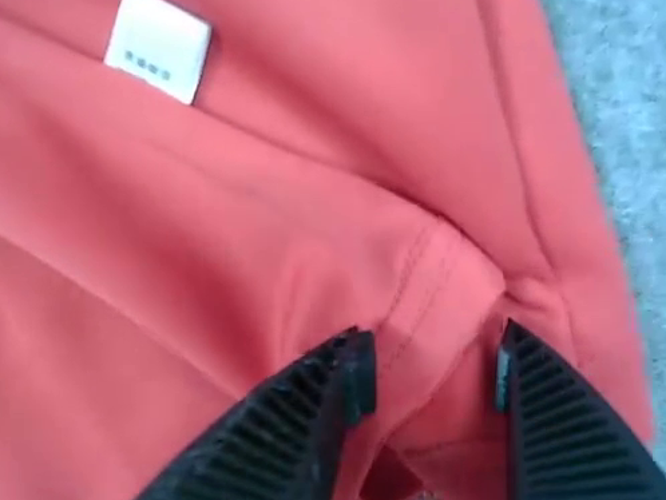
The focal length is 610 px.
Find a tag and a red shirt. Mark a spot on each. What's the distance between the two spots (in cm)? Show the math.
Tag: pixel (157, 46), depth ≈ 12.0 cm
Red shirt: pixel (256, 214), depth ≈ 13.2 cm
Difference in the image plane ≈ 3.6 cm
Depth difference = 13.2 - 12.0 = 1.2 cm
Total distance = √(difference in the image plane² + depth difference²) = √(3.6² + 1.2²) = 3.8 cm
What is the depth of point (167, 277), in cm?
13.4
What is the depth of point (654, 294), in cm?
14.1
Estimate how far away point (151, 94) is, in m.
0.124
